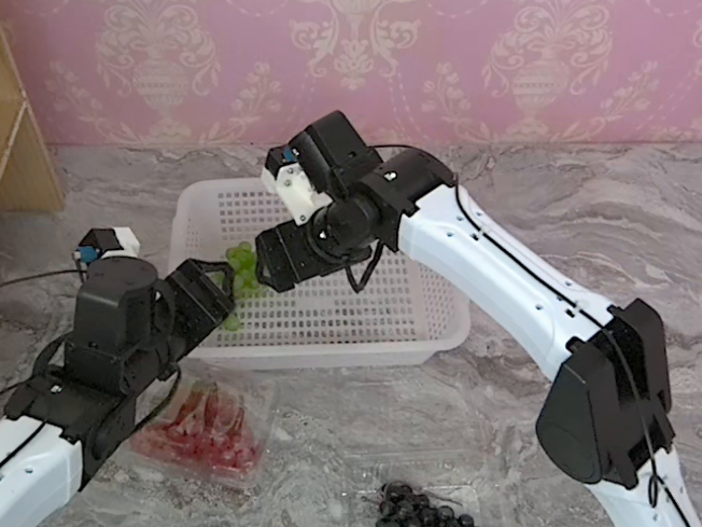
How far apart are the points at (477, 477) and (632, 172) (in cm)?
55.4
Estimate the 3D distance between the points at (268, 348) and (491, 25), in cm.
52.7
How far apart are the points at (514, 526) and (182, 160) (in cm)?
69.2
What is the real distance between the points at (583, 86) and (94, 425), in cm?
88.6
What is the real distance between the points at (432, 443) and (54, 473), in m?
0.51
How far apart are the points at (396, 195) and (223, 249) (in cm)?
44.4
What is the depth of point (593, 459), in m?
0.59
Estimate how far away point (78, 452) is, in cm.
57.1
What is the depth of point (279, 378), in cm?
99.0
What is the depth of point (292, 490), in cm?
89.8
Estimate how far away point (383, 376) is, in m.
0.98
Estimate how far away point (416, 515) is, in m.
0.85
